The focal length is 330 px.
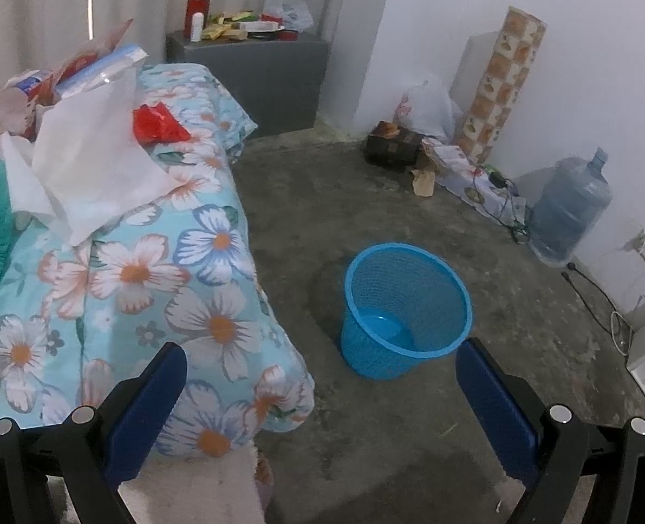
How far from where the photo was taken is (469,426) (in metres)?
0.65

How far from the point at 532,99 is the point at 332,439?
1.44 m

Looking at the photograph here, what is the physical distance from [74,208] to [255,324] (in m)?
0.17

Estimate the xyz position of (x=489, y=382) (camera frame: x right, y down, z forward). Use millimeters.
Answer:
(49, 36, 85)

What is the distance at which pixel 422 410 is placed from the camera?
26.15 inches

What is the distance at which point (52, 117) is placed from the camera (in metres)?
0.17

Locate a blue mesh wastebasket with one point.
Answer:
(404, 310)

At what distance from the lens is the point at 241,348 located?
0.19 meters

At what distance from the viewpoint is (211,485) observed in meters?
0.17

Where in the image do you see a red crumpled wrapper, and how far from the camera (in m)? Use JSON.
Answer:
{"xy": [158, 123], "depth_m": 0.282}

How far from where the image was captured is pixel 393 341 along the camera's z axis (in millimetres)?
767

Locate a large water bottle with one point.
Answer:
(572, 204)

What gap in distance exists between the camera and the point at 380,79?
47.30 inches

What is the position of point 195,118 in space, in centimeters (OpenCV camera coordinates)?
(-15.1, -17.0, 35.2)

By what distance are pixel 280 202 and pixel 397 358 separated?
25.12 inches

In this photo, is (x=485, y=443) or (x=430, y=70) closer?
(x=485, y=443)

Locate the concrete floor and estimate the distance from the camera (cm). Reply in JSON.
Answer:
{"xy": [377, 199], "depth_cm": 111.8}

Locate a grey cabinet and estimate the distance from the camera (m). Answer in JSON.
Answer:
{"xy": [252, 69], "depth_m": 0.986}

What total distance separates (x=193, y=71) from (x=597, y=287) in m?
1.59

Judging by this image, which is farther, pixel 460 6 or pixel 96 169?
pixel 460 6

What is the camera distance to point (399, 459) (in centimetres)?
58.6

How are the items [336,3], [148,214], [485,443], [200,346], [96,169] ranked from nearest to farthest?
[200,346]
[96,169]
[148,214]
[485,443]
[336,3]
